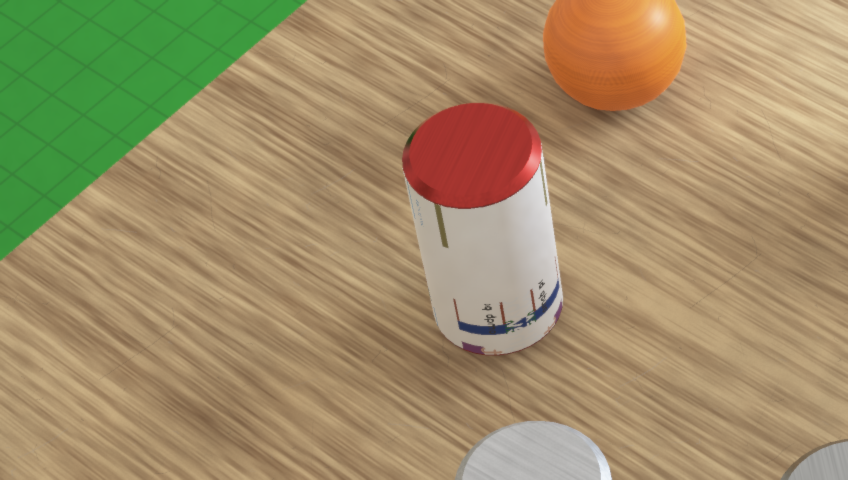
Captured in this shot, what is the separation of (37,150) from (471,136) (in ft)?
4.42

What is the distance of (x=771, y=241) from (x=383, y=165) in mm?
215

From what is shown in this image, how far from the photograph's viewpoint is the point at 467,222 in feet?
3.49

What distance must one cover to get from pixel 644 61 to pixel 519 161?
0.16 metres

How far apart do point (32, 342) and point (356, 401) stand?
0.590 ft

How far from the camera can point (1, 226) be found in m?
2.30

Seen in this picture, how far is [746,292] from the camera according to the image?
45.35 inches

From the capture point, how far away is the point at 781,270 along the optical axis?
3.798ft

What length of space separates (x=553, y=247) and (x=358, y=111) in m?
0.19

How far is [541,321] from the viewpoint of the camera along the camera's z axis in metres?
1.14

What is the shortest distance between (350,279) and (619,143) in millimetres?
164

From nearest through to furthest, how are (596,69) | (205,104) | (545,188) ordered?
1. (545,188)
2. (596,69)
3. (205,104)

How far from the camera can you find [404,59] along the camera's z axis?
4.229 feet

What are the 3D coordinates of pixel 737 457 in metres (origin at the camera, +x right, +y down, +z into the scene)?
(0.149, 0.103, 1.090)

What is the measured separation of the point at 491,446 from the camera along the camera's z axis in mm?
964

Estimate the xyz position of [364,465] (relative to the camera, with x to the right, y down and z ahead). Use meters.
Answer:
(-0.029, 0.110, 1.116)

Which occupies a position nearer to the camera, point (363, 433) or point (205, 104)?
point (363, 433)

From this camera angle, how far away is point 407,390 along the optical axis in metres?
1.14

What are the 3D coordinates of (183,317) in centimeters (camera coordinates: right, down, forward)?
(-12.5, 4.0, 119.1)

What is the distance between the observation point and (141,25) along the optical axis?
2457 mm

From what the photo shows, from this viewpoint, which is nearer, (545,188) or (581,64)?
(545,188)

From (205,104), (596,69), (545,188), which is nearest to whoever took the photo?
(545,188)
